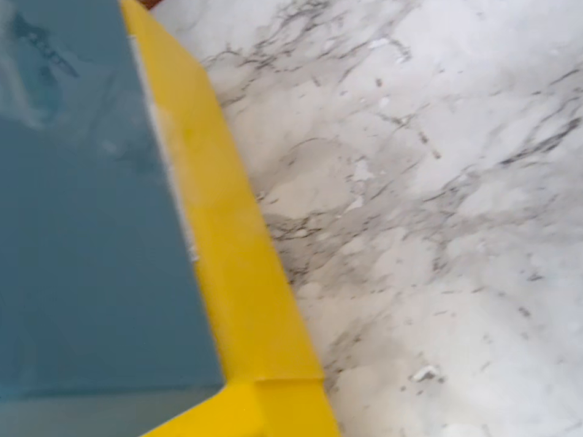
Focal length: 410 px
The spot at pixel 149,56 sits 0.199 m from the camera.
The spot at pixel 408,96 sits 0.211 m from the camera.
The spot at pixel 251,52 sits 0.272 m from the camera.
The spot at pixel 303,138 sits 0.234 m from the camera.
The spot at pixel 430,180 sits 0.194 m from the camera.
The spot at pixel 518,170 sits 0.179 m from the camera.
